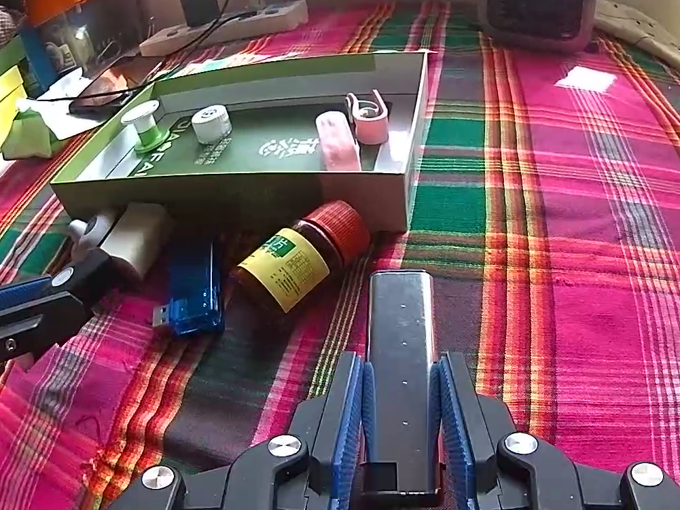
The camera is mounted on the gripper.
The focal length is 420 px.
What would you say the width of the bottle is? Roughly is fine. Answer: 3 centimeters.
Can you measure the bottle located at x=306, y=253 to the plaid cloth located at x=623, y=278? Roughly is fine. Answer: 14 centimeters.
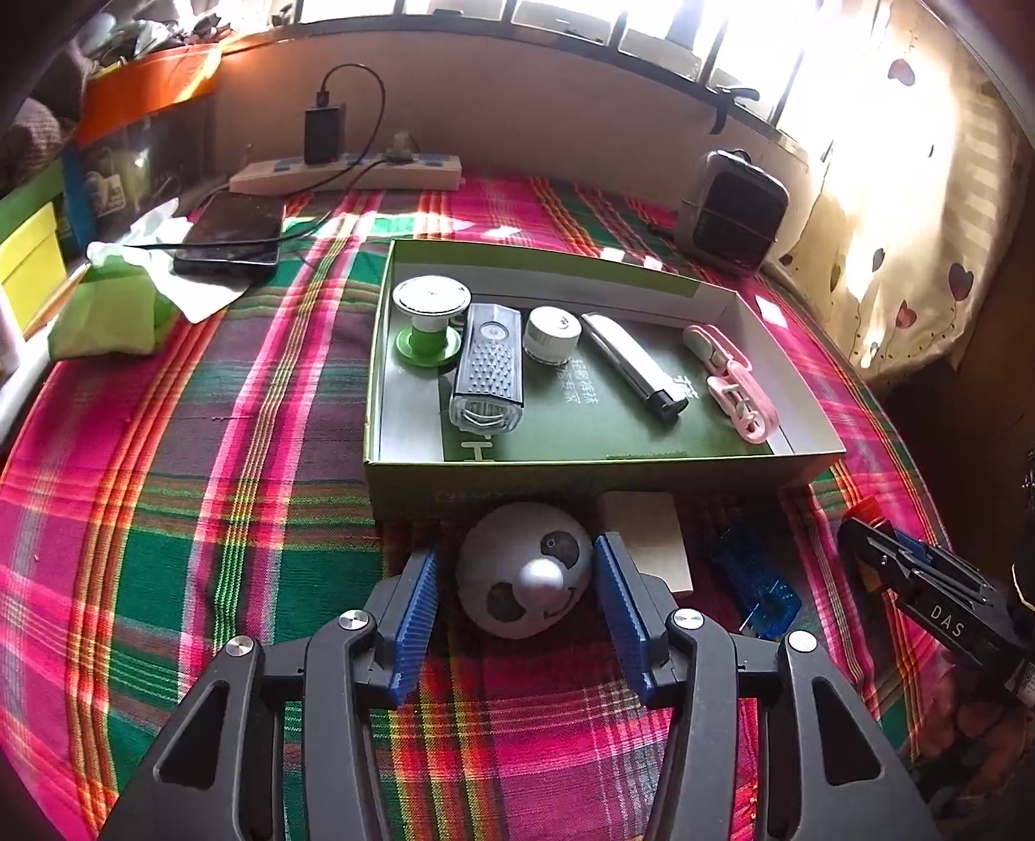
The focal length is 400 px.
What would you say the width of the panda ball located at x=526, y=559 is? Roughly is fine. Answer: 4 centimeters.
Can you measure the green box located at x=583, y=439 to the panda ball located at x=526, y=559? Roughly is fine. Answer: 8 centimeters.
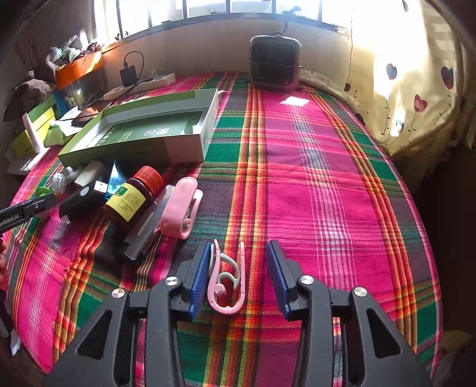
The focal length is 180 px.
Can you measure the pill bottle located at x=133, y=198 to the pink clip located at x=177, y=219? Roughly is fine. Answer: 4 centimeters.
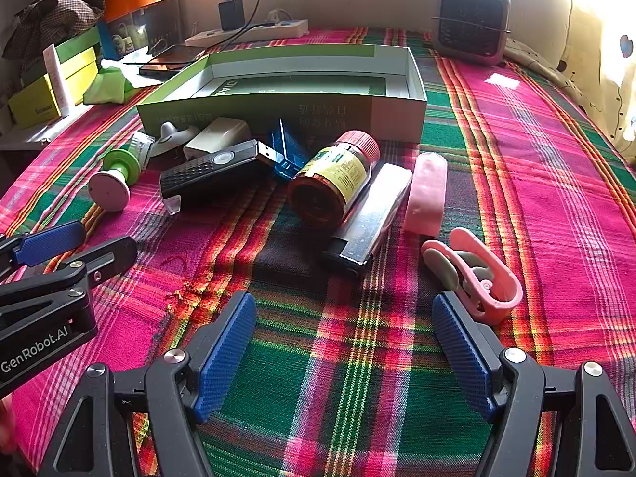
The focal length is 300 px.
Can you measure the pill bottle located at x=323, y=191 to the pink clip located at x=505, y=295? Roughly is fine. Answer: 9 centimeters.
